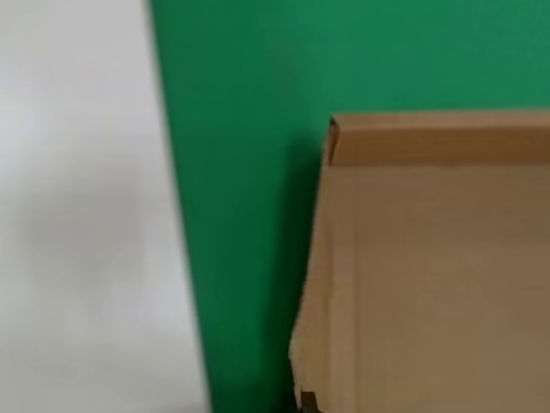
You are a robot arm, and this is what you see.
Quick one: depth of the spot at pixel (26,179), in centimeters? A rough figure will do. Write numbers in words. eighteen centimetres
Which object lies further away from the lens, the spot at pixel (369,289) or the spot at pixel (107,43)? the spot at pixel (369,289)
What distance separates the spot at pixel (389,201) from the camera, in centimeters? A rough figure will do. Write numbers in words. twenty-six centimetres
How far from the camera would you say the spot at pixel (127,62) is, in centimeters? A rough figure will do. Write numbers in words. twenty-one centimetres
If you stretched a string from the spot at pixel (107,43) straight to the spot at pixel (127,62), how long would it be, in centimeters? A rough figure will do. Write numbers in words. one centimetre
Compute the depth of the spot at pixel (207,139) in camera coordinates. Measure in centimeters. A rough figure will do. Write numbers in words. twenty-two centimetres
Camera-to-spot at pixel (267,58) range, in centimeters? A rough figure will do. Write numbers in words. twenty-four centimetres
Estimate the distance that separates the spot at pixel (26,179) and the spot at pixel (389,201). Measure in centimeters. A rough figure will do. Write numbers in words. sixteen centimetres
